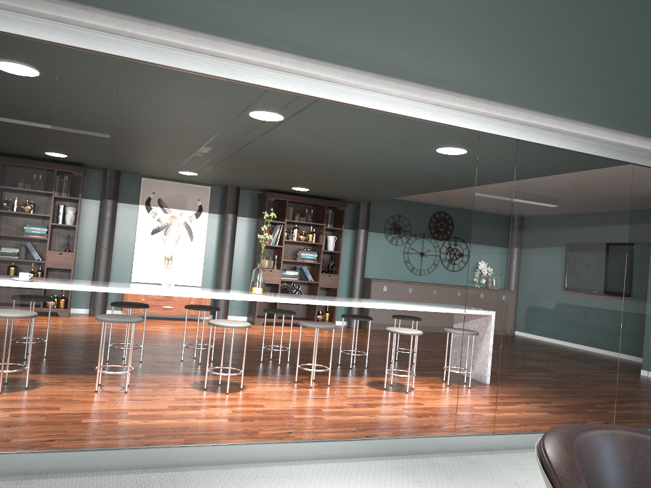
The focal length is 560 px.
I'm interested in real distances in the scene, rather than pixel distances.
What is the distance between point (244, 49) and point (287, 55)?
0.71 ft

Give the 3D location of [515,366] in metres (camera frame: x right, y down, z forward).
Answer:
(1.16, 0.75, 3.44)

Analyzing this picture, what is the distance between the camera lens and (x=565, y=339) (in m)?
3.59

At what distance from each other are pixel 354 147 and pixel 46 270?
9.72 ft

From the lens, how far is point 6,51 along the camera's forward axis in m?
2.40

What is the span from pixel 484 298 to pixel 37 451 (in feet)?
8.05

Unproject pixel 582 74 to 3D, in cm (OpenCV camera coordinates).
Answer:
(123, -81, 269)

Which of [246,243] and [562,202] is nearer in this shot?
[562,202]

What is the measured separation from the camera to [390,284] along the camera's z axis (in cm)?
927

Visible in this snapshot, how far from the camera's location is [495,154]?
11.1 ft

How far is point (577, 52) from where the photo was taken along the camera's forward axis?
2.44 metres

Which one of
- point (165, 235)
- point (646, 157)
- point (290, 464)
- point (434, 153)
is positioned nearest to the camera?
point (290, 464)

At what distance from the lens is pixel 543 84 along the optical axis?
9.45ft

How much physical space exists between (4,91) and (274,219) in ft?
21.3

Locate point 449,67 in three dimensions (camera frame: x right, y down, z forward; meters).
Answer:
(0.60, -0.86, 2.75)

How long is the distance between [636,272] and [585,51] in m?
1.99

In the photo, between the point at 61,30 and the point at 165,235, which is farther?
the point at 165,235

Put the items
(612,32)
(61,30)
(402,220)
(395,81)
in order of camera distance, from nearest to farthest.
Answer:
(612,32) < (61,30) < (395,81) < (402,220)

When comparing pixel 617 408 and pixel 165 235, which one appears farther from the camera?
pixel 165 235

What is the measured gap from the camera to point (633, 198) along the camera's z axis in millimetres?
3810

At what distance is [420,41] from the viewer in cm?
248

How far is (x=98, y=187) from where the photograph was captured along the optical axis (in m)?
2.55

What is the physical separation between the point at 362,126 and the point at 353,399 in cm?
206
